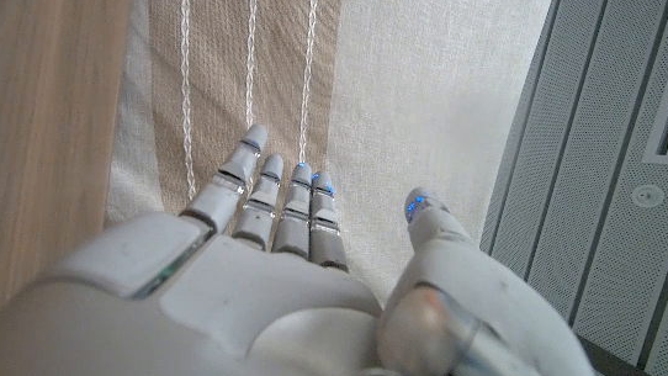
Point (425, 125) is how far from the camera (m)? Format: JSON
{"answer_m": 0.620}
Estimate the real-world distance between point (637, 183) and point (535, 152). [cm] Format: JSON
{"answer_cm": 34.5}
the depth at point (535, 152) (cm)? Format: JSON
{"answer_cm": 136.1}
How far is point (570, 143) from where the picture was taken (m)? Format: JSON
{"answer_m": 1.271}
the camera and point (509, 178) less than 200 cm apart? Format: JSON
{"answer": true}
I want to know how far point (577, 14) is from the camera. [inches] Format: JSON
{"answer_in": 51.8}
